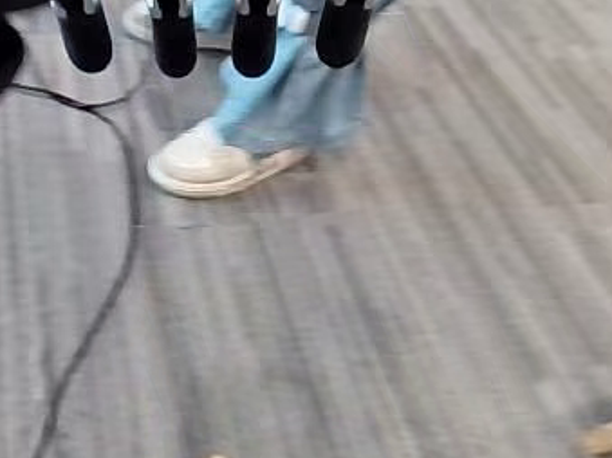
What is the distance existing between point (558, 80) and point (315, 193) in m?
0.664

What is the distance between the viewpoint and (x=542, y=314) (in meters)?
0.881

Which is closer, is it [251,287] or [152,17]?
[152,17]

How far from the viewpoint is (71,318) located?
633 millimetres

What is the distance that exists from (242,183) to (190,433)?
34.7cm

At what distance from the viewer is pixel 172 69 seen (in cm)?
19.7

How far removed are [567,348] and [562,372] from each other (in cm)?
4.2

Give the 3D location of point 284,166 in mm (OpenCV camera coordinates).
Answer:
(-34, -96, 856)

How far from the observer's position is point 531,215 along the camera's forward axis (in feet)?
3.217

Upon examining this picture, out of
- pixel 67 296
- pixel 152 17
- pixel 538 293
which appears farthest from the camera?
pixel 538 293

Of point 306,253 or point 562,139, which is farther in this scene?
point 562,139

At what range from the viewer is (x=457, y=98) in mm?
1079

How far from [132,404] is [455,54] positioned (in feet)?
2.955

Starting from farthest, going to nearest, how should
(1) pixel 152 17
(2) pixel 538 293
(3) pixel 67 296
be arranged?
(2) pixel 538 293 > (3) pixel 67 296 > (1) pixel 152 17

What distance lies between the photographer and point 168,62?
18.5 cm

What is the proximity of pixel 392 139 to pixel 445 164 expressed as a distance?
0.319 feet

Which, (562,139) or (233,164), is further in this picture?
(562,139)

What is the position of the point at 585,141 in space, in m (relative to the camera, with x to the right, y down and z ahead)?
(0.526, -0.170, 1.129)

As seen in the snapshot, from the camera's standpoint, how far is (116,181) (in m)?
0.746

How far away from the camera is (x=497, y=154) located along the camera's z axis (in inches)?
40.61

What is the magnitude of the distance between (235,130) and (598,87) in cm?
84.6

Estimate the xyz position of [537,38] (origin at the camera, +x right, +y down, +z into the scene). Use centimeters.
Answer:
(50.0, -41.8, 126.8)

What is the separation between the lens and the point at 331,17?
15.4 centimetres
